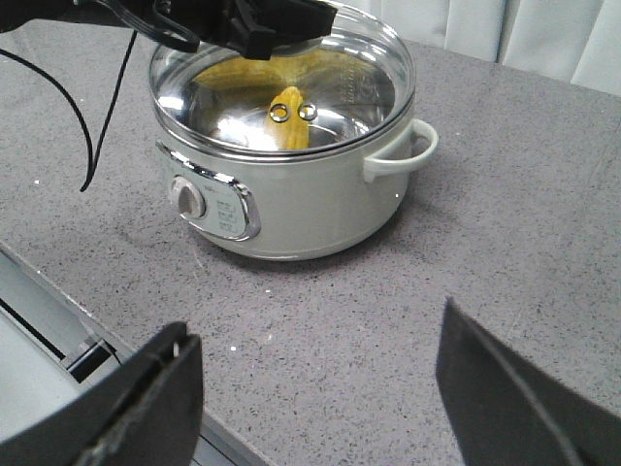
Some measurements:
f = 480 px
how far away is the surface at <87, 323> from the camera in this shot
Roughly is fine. 44 cm
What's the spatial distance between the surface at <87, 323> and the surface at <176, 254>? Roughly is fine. 10 cm
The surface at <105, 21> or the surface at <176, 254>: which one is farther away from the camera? the surface at <176, 254>
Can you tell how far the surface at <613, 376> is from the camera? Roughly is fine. 37 cm
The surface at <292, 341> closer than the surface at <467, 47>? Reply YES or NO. YES
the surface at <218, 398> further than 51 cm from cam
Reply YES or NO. NO
